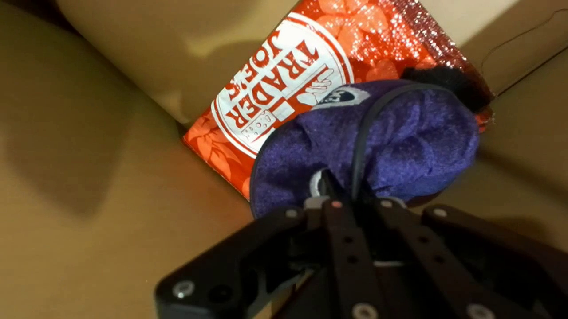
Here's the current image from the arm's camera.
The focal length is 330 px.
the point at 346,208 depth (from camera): 12.8cm
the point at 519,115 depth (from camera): 30.4cm
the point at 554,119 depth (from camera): 27.0cm
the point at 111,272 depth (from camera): 25.2cm
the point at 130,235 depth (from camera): 28.5cm
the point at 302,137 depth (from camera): 17.0cm
